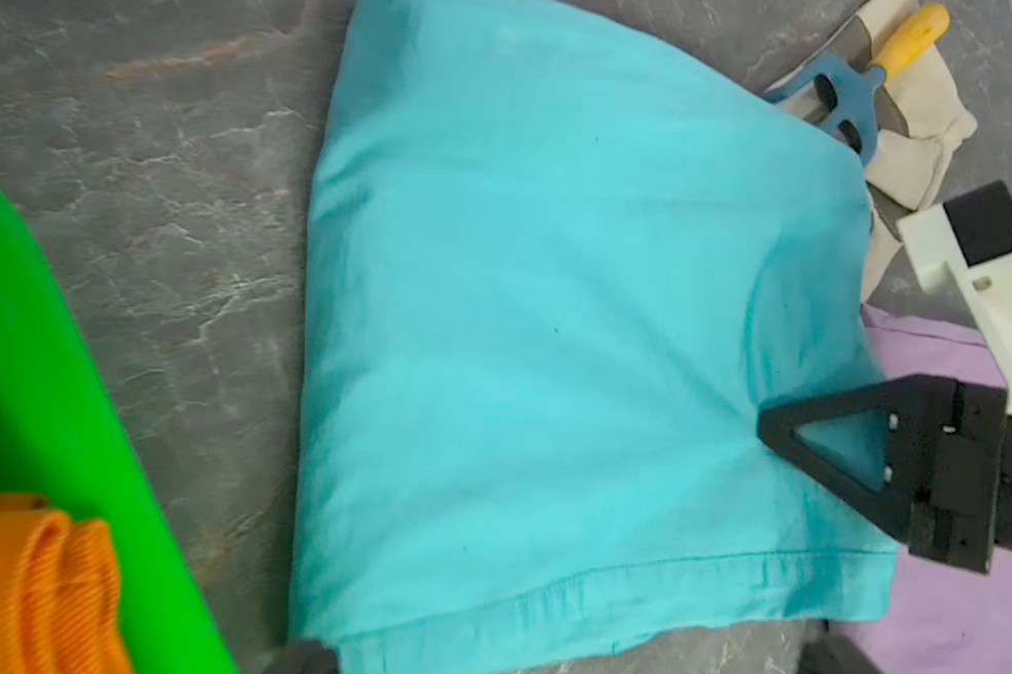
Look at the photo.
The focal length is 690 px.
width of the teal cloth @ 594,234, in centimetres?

25.1

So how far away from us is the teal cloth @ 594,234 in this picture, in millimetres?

305

